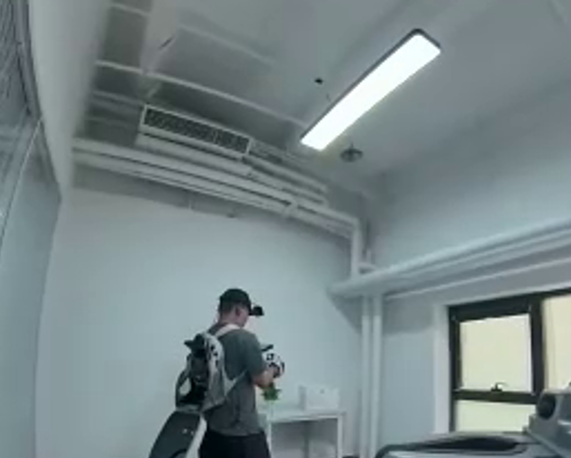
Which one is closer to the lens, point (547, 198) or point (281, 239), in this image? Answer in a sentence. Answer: Point (547, 198) is in front.
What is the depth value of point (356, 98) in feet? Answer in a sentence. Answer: The depth is 7.0 ft.
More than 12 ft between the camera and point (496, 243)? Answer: No
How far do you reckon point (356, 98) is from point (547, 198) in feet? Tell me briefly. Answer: Around 5.3 ft, point to point.
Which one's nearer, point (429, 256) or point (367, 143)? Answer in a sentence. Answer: That would be point (429, 256).
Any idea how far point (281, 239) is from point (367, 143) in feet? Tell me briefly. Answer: Looks like 4.3 ft.
